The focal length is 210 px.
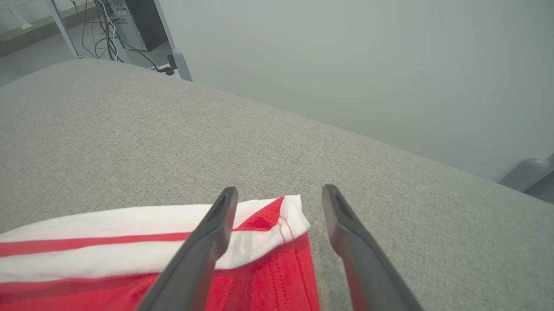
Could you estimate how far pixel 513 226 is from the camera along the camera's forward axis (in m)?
0.15

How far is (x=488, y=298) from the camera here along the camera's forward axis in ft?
0.41
